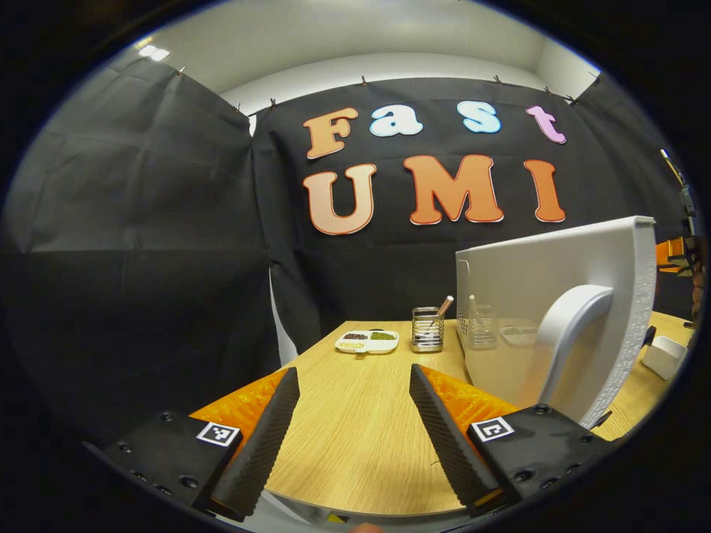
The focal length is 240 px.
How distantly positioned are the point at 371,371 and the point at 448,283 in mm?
573

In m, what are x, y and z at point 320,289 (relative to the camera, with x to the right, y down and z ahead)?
(-0.159, 0.116, 1.056)

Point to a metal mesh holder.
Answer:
(427, 329)

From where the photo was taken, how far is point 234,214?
86.5cm

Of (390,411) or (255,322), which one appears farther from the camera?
(255,322)

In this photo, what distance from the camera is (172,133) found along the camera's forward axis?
0.54 m

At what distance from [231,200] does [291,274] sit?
1.543 feet

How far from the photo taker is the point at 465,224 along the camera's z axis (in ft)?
2.72

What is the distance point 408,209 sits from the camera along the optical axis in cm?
88.3

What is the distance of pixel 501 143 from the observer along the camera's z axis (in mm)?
751

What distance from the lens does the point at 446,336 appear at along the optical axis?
0.63 metres

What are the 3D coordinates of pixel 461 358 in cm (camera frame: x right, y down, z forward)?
(23.9, 23.1, 45.4)

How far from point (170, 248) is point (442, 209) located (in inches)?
37.79

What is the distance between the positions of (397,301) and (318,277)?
14.14 inches

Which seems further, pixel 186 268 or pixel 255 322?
pixel 255 322

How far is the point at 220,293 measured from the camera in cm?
73.4

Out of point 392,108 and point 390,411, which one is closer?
point 390,411

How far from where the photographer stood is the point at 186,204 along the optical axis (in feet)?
2.06
